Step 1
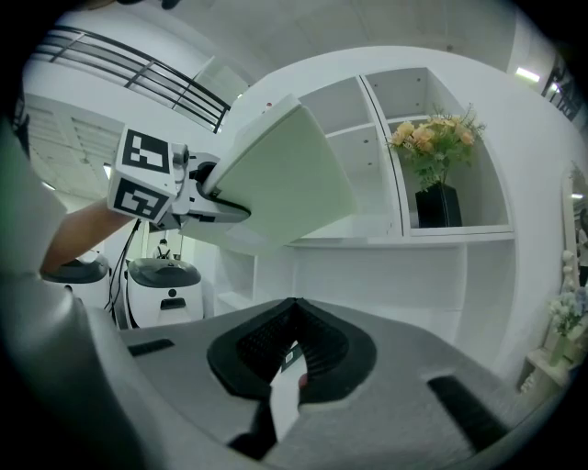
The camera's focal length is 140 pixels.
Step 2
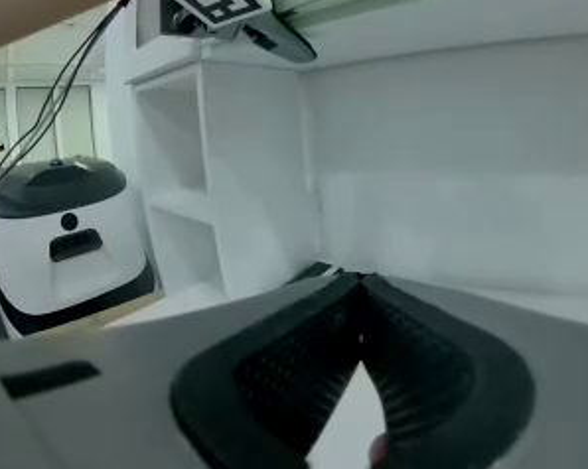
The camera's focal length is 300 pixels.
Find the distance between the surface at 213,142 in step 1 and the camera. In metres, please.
I'd estimate 1.672 metres.
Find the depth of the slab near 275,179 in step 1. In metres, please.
Somewhere near 0.175 metres.
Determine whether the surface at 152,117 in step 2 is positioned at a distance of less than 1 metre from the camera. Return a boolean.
True
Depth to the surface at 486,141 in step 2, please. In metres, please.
Somewhere near 0.389 metres.
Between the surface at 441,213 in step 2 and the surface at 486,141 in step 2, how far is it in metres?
approx 0.155 metres
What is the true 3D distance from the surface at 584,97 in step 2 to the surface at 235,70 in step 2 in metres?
Roughly 0.554 metres in a straight line.
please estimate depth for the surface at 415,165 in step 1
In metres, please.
About 0.256 metres.
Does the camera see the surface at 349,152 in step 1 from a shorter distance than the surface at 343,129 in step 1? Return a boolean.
True
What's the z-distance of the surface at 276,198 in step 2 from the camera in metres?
Approximately 0.583 metres.
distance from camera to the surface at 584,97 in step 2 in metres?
Estimated at 0.265 metres.
